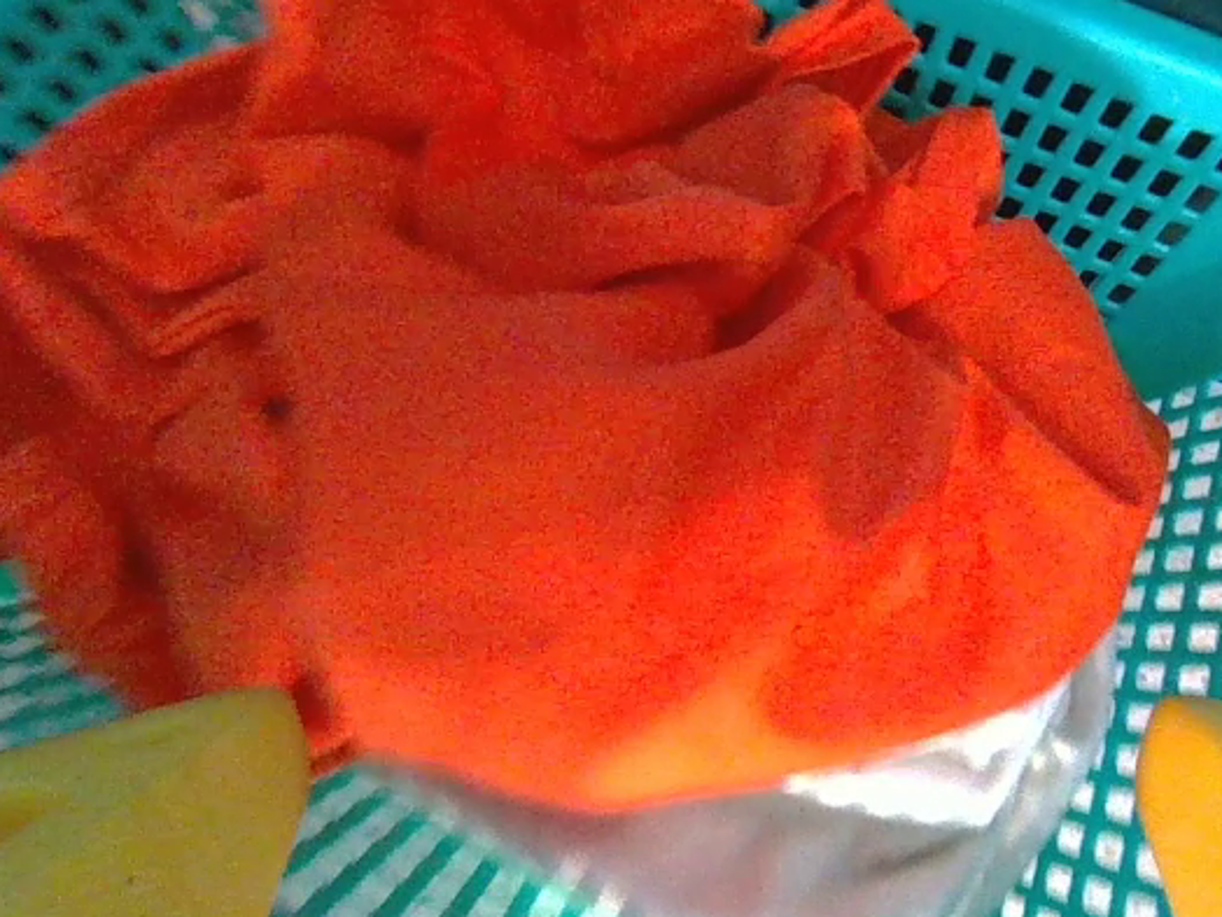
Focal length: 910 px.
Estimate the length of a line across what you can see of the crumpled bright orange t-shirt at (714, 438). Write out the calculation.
Real span: about 27.3 cm
Endpoints: (47, 143), (1115, 616)
Apparent span = sqrt((1115 - 47)^2 + (616 - 143)^2) = 1168 px
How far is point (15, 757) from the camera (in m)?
0.075
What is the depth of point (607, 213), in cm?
17.0
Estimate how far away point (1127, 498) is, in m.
0.183
